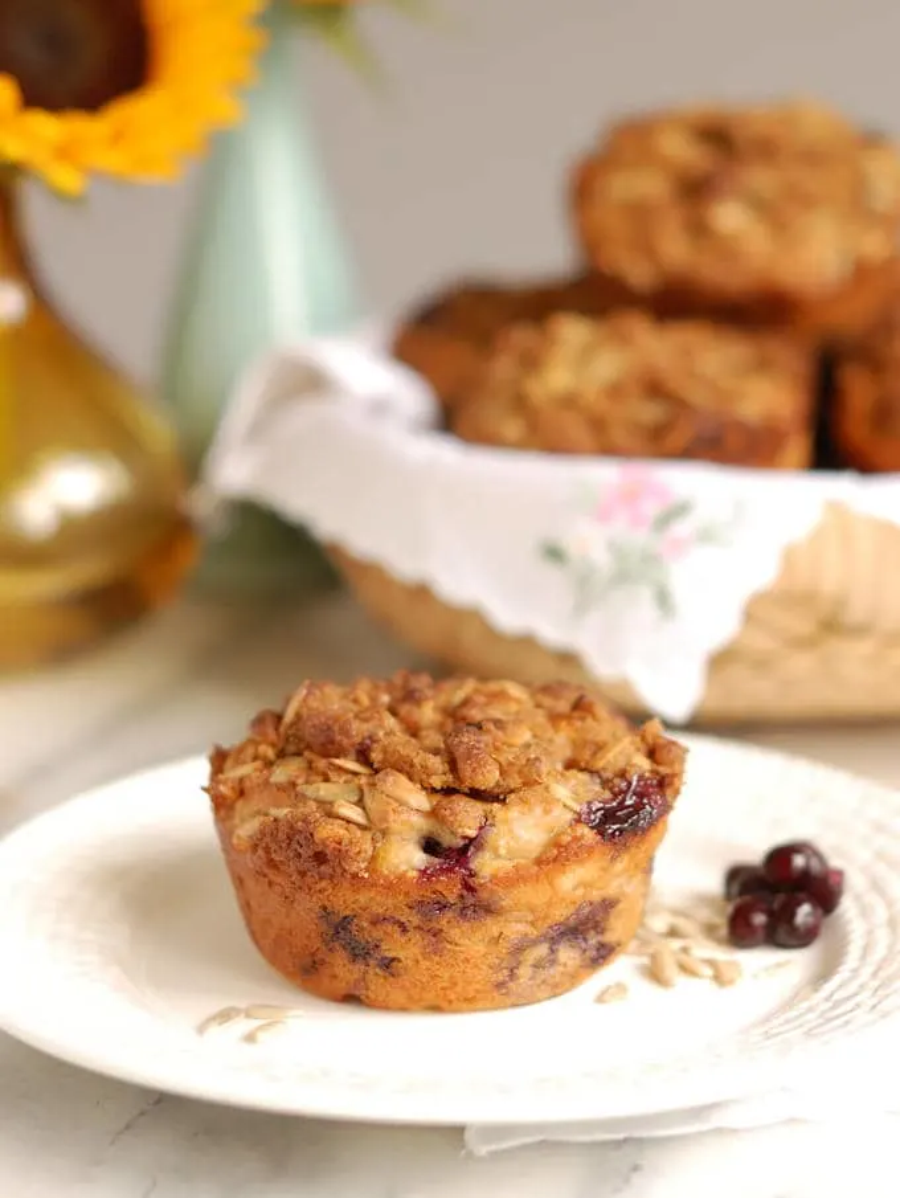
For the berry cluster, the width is 2.0 centimetres.
